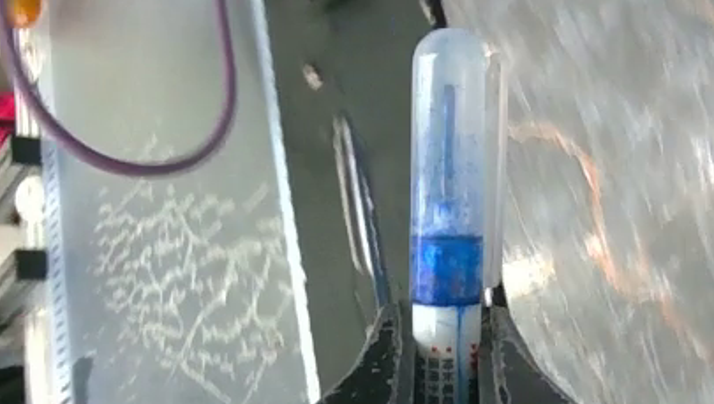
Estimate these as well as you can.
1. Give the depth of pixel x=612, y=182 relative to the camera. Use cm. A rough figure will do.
24
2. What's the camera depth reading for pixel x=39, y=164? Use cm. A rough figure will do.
73
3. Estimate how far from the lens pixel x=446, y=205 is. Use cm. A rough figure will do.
12
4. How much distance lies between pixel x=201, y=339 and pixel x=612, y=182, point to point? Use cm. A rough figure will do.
29
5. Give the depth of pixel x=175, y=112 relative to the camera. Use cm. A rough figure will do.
51
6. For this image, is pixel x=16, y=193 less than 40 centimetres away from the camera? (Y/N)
N
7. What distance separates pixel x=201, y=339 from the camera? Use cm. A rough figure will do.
46
